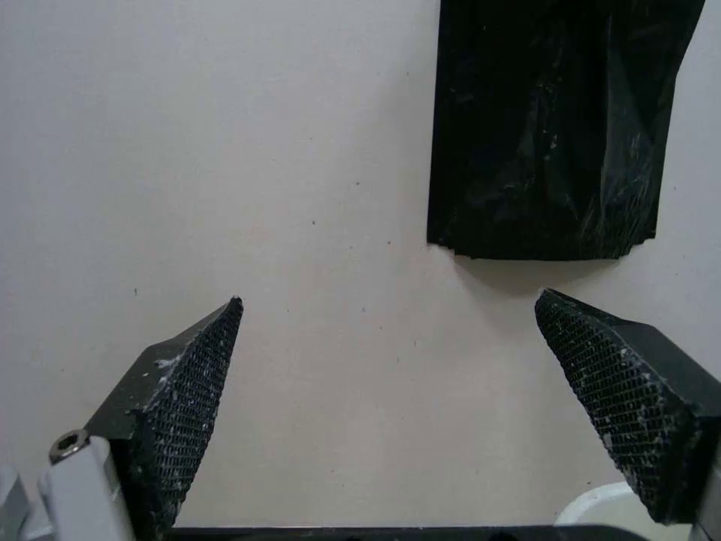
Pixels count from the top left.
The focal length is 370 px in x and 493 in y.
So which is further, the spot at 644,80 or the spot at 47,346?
The spot at 47,346
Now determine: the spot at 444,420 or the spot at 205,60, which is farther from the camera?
The spot at 444,420
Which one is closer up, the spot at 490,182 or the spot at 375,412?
The spot at 490,182
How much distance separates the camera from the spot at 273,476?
58.1 cm
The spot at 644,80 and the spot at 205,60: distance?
56.3 cm
